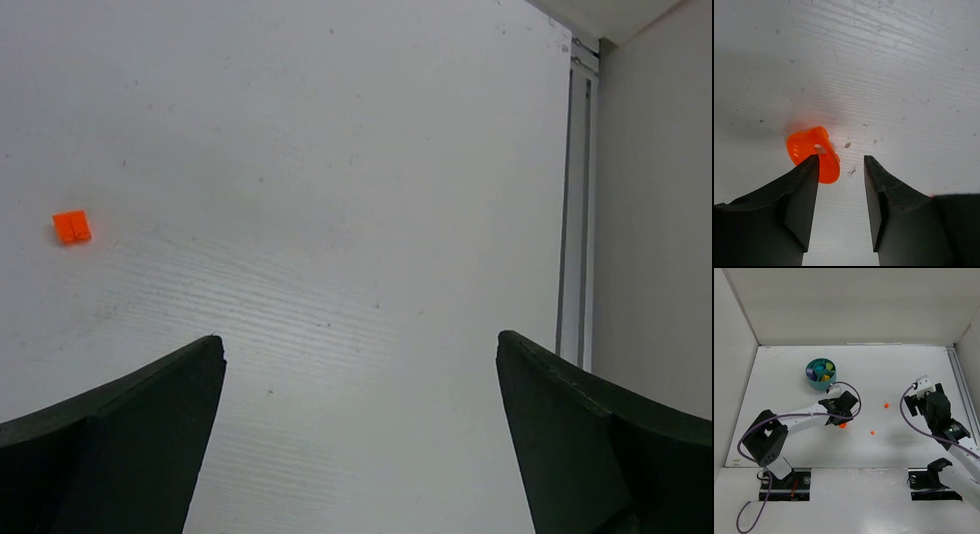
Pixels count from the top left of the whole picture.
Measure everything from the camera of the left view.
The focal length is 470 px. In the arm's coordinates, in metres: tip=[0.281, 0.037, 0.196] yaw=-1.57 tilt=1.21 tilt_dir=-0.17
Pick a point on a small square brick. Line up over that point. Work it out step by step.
Small square brick: pixel (72, 227)
Spot straight below the gripper: (253, 386)
Gap right in the picture ≈ -0.111 m
Gap up in the picture ≈ 0.082 m
Picture right, in the arm's axes = (cos(yaw), sin(yaw)) = (cos(-1.57), sin(-1.57)) = (0.001, -1.000)
Picture up, in the arm's axes = (-sin(yaw), cos(yaw)) = (1.000, 0.001)
Move = gap right × picture right + gap up × picture up = -0.111 × (0.001, -1.000) + 0.082 × (1.000, 0.001) = (0.082, 0.111) m
Goal = tip + move = (0.281, 0.037) + (0.082, 0.111) = (0.363, 0.148) m
Length of the move = √(0.082² + 0.111²) = 0.138 m
Lined up before moving (within 0.02 m)? 0.138 ≥ 0.02, so no
